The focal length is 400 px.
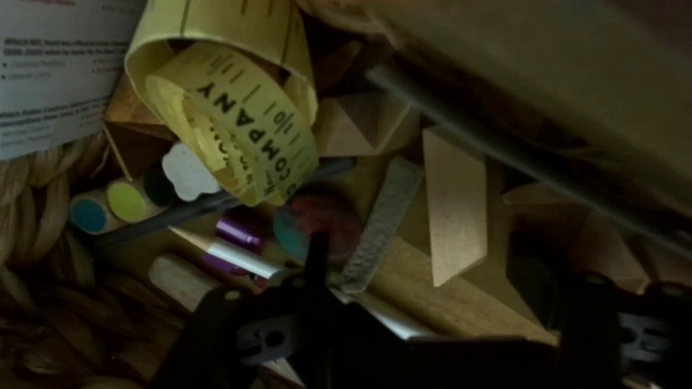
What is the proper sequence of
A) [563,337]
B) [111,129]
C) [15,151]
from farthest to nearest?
[111,129]
[15,151]
[563,337]

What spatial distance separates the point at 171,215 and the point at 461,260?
0.423 feet

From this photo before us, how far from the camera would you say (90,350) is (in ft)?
0.548

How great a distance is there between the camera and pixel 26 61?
0.118m

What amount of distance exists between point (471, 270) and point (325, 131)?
90 millimetres

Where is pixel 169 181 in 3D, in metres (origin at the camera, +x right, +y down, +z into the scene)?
(-0.080, -0.007, 0.177)

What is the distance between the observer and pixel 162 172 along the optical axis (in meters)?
0.177

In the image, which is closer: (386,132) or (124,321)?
(386,132)

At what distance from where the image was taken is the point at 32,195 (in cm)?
15.8

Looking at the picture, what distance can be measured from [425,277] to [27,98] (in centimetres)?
16.1

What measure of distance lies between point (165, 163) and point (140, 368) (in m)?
0.090

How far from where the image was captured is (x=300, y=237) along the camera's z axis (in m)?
0.166

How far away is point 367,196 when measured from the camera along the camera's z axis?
0.169 metres

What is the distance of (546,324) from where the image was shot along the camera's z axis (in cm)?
13.5

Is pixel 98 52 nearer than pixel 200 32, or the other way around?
pixel 200 32

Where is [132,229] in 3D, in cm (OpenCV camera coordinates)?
(-10.2, 1.5, 18.6)

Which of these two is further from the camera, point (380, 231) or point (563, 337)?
point (380, 231)

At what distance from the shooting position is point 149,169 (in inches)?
6.83

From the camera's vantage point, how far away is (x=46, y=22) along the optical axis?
0.119 m

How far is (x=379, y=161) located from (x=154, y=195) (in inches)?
3.88

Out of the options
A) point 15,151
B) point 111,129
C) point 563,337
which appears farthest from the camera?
point 111,129

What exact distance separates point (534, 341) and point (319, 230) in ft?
0.288

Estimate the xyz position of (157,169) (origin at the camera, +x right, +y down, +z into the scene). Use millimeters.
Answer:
(-85, -13, 176)
